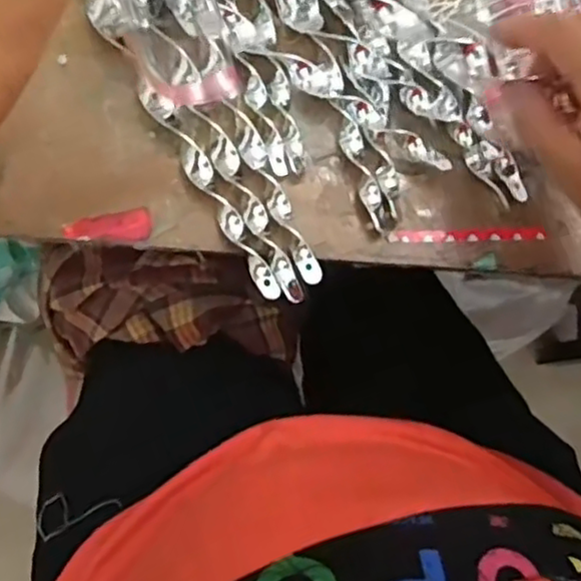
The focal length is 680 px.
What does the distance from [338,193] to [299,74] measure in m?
0.073

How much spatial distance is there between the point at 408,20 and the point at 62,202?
8.46 inches

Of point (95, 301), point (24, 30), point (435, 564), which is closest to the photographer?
point (24, 30)

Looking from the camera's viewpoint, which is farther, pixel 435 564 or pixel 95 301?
pixel 95 301

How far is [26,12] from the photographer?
0.217 metres

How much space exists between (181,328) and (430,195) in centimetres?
18.2

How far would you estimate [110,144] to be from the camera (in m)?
0.385

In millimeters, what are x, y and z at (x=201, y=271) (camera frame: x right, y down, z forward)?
(-61, -13, 459)

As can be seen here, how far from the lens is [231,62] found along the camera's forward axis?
1.268 feet

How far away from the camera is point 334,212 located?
1.275ft

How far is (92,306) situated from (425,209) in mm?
242

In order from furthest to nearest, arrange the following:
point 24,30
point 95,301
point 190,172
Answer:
point 95,301 → point 190,172 → point 24,30

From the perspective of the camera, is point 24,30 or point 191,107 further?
point 191,107

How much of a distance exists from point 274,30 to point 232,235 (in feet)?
0.411

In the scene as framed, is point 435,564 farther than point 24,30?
Yes

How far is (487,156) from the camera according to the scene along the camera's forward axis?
399 mm

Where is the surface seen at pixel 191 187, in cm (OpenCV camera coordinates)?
(-5.7, -5.9, 38.3)

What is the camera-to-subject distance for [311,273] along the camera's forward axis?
1.230 feet

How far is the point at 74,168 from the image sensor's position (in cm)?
38.0

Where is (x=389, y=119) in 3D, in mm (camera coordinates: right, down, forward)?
(56, -99, 397)

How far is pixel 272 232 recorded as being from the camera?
37.6cm

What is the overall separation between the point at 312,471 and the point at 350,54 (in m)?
0.240

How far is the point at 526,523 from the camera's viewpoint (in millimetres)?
379
